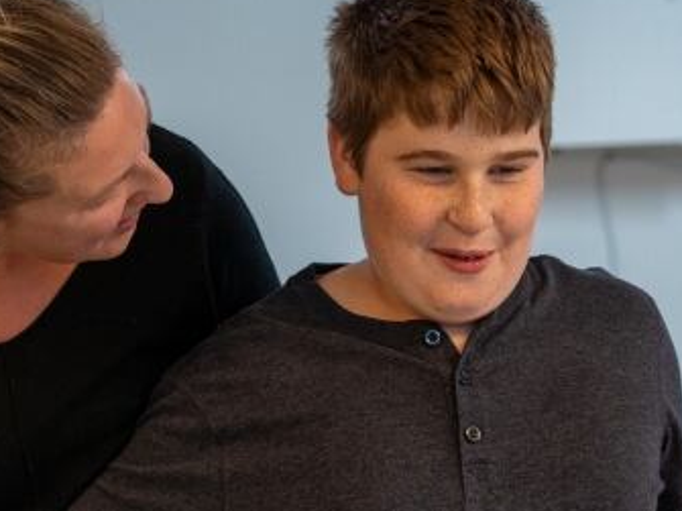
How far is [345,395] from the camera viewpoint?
43.8 inches

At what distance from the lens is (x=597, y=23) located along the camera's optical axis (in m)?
4.41

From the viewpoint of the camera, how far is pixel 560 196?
4.64 m

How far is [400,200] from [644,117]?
11.2 ft

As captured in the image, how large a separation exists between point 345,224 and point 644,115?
76 centimetres

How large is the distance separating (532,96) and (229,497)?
302mm

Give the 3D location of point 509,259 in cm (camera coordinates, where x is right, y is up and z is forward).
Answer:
(10, 0, 111)

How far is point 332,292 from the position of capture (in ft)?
3.85

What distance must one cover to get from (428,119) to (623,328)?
0.67 ft

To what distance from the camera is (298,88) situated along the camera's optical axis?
4448 mm

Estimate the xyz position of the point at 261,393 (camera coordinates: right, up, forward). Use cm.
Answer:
(-5, -8, 111)

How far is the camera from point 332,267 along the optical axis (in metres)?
1.22

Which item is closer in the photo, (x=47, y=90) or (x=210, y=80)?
(x=47, y=90)

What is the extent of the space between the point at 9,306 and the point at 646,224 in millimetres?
3643

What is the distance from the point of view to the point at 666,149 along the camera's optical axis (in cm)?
468

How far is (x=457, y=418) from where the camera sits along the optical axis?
111cm

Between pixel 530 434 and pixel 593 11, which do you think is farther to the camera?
pixel 593 11

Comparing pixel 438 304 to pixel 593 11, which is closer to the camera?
pixel 438 304

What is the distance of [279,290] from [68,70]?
23 centimetres

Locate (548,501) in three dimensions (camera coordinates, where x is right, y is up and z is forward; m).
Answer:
(0.12, -0.15, 1.11)

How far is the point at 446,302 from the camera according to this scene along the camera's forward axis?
1.11 metres
